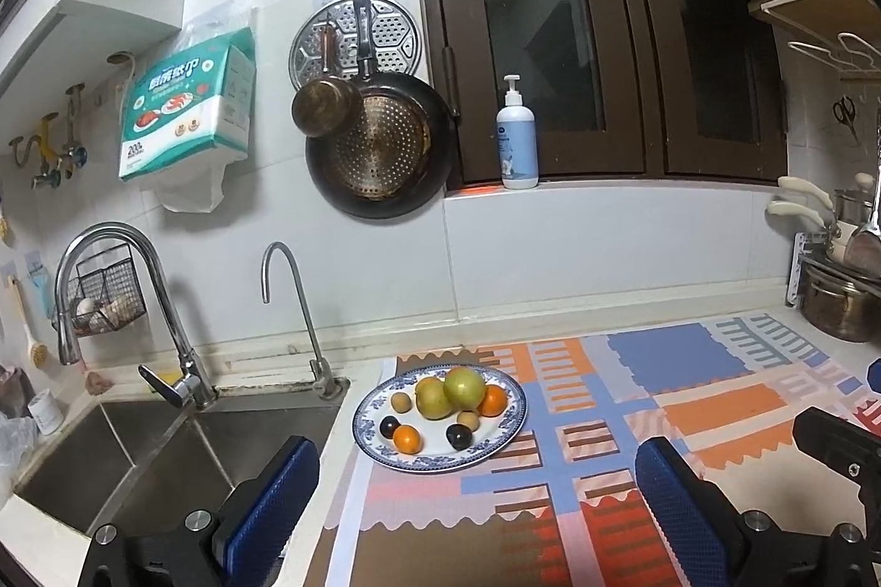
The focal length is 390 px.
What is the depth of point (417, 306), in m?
0.631
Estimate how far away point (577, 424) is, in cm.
43.2
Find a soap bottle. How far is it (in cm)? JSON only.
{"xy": [517, 135], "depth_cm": 52.8}
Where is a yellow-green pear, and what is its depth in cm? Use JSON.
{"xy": [432, 398], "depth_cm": 45.0}
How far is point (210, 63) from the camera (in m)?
0.355
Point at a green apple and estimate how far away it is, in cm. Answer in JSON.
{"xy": [464, 385], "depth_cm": 42.8}
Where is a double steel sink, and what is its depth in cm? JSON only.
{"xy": [167, 456], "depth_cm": 44.1}
